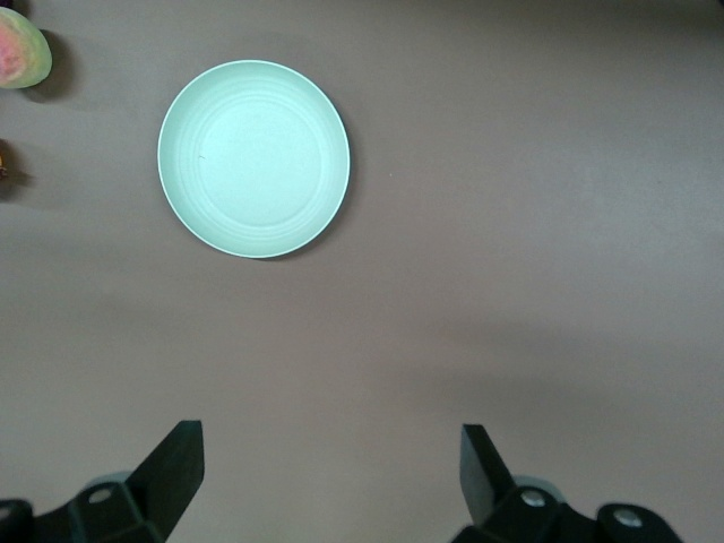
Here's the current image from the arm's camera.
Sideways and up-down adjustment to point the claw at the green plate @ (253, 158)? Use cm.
12.1cm left and 15.6cm up
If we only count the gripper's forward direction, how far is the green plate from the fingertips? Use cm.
39.3cm
